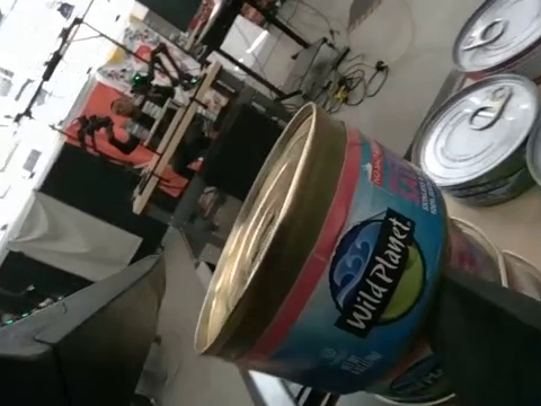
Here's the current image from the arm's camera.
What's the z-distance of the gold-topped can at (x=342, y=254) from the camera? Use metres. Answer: 0.089
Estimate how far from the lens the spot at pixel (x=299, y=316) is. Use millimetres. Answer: 90
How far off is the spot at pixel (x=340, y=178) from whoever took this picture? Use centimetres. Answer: 9.2
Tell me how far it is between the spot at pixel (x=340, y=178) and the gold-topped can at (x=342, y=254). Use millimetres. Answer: 19
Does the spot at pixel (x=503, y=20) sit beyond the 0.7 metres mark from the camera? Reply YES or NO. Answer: NO
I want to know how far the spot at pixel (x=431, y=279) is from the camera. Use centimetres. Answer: 9.3
